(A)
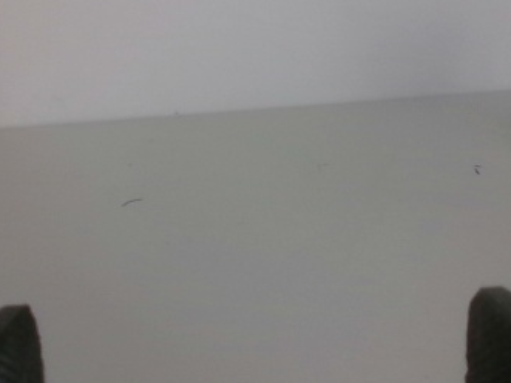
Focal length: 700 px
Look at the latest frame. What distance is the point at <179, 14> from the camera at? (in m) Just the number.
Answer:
0.602
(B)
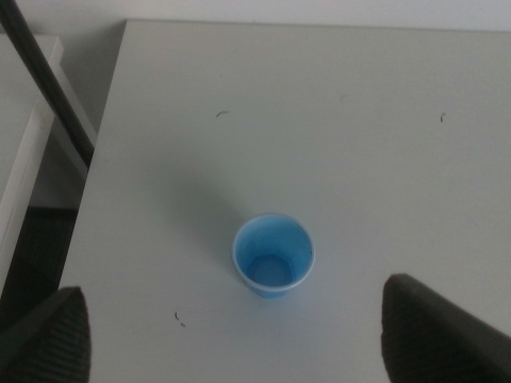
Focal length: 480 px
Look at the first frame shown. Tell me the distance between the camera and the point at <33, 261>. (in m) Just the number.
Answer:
0.449
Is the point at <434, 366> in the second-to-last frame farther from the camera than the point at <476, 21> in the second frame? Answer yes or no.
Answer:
No.
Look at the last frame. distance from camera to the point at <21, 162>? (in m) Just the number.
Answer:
0.550
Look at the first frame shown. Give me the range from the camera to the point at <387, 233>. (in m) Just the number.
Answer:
0.458
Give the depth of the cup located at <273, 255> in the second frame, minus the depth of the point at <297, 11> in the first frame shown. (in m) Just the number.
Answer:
-0.123
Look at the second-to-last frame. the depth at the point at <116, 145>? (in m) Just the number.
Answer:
0.602
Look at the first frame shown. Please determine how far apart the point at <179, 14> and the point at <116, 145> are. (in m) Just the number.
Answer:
0.127
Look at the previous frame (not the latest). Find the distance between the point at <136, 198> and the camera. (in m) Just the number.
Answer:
0.517
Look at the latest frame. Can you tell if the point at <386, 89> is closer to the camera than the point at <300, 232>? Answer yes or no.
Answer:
No.
